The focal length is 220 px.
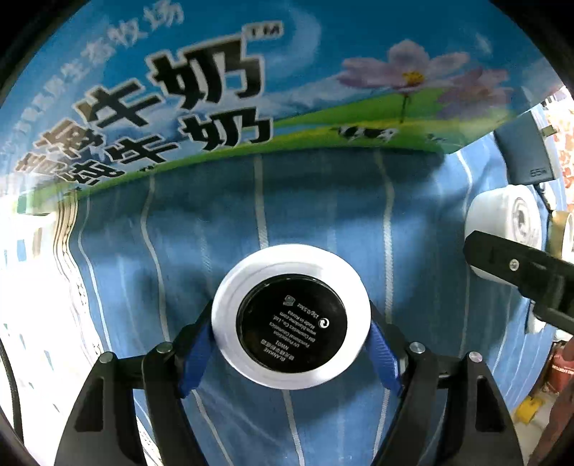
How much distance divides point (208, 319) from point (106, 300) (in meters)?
0.092

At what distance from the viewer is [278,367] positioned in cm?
8.1

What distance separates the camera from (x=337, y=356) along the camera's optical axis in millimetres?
81

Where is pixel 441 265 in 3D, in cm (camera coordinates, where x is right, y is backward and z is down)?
(9.0, -10.6, 1.3)

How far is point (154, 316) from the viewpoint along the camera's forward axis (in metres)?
0.109

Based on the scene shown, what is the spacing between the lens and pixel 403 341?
2.83 inches

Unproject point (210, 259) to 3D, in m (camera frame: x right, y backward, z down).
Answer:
(-0.040, -0.107, 0.008)

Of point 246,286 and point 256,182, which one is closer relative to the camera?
point 246,286

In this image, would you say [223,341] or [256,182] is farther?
[256,182]

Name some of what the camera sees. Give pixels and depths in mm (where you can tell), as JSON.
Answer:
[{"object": "blue striped cloth", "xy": [323, 215], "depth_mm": 106}, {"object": "blue milk carton box", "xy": [251, 89]}, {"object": "white round compact", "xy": [292, 319], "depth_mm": 82}]

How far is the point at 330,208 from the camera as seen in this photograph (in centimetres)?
10.5

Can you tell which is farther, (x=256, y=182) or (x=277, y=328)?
(x=256, y=182)

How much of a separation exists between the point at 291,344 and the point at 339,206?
0.222 feet

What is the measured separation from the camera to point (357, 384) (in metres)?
0.109

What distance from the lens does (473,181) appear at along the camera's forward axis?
4.11 inches

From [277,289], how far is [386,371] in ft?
0.177

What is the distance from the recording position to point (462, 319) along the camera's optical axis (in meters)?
0.107

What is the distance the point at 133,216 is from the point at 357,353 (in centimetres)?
13.8
